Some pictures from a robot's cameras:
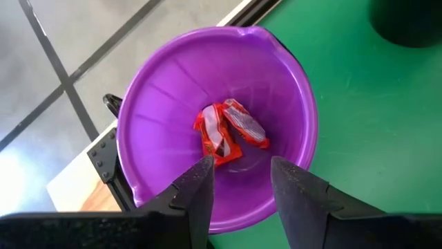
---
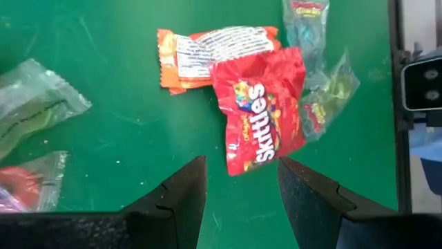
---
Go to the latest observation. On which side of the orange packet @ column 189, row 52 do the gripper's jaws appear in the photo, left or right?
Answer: right
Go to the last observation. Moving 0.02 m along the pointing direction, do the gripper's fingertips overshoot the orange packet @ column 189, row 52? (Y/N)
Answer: N
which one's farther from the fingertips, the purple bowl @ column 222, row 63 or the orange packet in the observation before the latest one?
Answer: the orange packet
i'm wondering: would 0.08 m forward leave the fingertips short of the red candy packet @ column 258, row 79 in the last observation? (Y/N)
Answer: N
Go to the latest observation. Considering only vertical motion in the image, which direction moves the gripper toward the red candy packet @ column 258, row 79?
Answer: up
